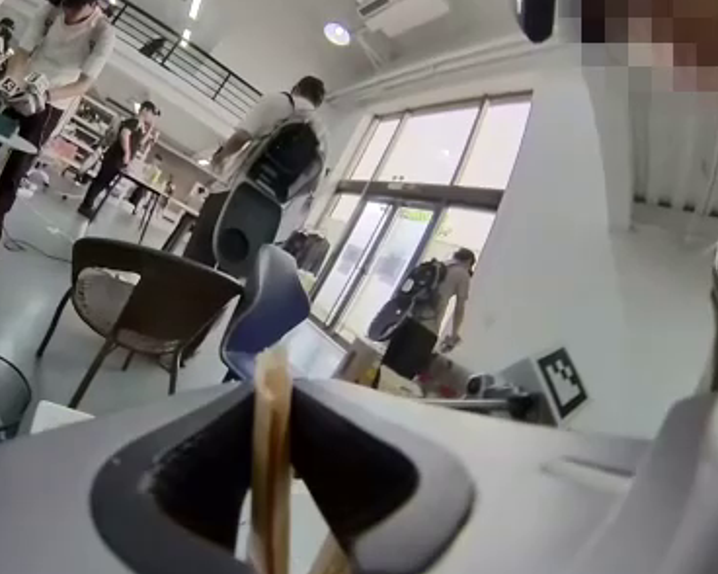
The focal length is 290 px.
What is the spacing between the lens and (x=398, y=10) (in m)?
3.45

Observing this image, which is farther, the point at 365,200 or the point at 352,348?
the point at 365,200

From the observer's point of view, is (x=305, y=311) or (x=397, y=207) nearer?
(x=305, y=311)

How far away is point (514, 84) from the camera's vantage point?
351.1 centimetres

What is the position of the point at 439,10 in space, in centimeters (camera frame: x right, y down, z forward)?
(147.2, -382.7, 329.5)

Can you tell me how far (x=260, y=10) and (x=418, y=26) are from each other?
2.94 m

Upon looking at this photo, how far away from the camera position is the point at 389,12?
3.53 meters

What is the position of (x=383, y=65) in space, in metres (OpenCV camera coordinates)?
(0.704, -4.097, 4.779)

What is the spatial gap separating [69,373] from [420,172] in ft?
15.35

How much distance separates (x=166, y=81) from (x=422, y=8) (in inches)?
168.31

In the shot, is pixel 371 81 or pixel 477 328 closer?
pixel 477 328

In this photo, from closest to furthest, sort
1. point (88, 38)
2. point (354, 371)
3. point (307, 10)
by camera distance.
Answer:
point (88, 38) → point (354, 371) → point (307, 10)

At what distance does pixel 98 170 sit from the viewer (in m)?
2.21

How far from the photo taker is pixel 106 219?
8.800 ft

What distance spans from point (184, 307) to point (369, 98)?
606.0 centimetres

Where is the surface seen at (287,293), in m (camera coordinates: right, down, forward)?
(-0.268, 0.030, 1.112)

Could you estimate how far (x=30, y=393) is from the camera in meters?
0.36

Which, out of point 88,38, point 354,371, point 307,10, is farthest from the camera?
point 307,10

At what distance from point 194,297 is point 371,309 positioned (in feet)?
11.79

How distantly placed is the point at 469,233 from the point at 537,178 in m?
1.00

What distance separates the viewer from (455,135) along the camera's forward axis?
4.18 m

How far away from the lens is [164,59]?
338.0 cm

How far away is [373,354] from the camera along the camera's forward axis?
8.767ft
